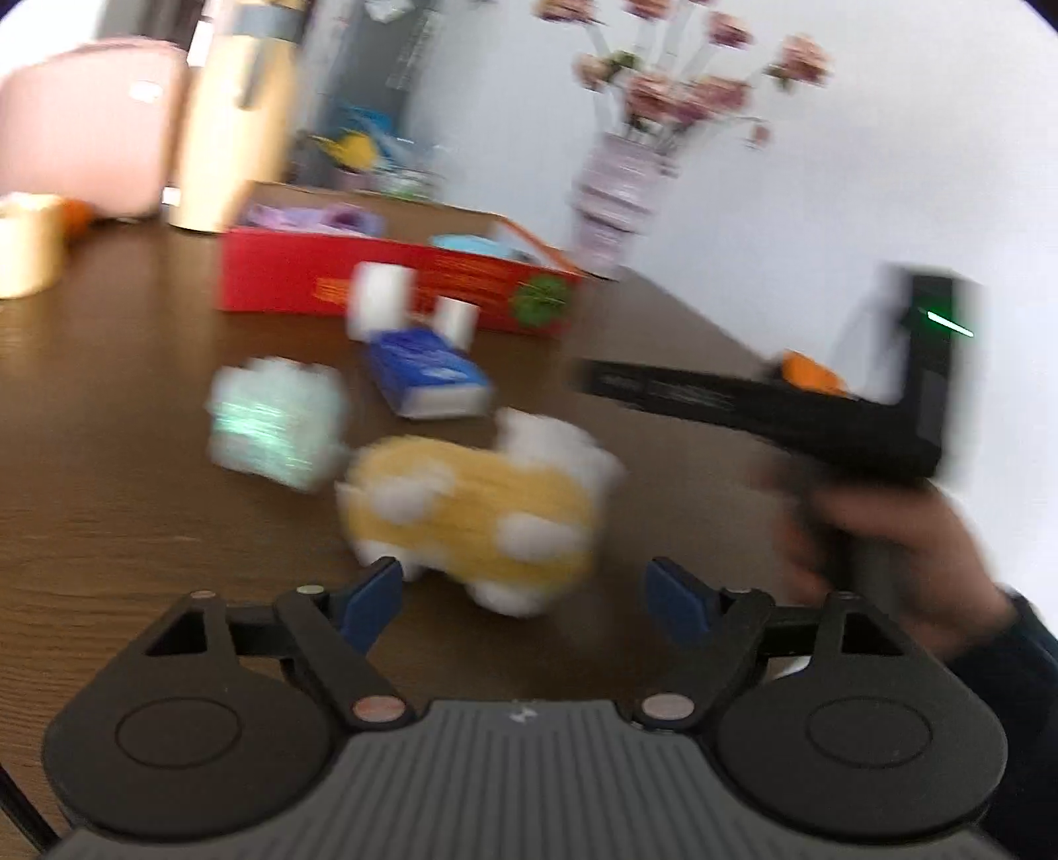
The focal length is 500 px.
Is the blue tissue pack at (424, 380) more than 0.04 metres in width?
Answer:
yes
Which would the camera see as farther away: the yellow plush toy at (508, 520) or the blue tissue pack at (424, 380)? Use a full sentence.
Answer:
Between the blue tissue pack at (424, 380) and the yellow plush toy at (508, 520), the one that lies farther from the camera is the blue tissue pack.
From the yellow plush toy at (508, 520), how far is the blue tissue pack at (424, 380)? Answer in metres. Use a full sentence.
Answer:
The actual distance between the yellow plush toy at (508, 520) and the blue tissue pack at (424, 380) is close to 0.155 metres.
